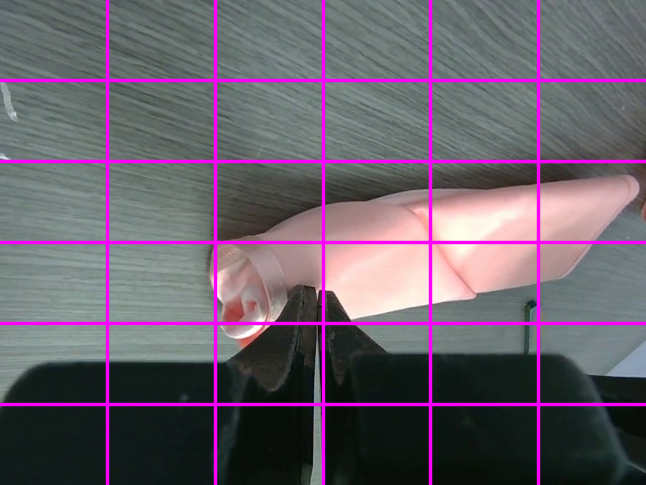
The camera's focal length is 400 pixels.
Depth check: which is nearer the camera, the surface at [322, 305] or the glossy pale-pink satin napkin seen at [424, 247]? surface at [322, 305]
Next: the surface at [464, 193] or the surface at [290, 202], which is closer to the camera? surface at [290, 202]
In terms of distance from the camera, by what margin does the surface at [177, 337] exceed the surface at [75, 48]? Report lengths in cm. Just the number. 9
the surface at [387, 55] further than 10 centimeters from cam yes
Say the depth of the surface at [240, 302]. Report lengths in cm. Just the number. 16
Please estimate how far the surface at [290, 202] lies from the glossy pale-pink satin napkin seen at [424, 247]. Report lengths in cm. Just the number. 7
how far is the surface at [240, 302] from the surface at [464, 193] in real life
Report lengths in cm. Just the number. 13
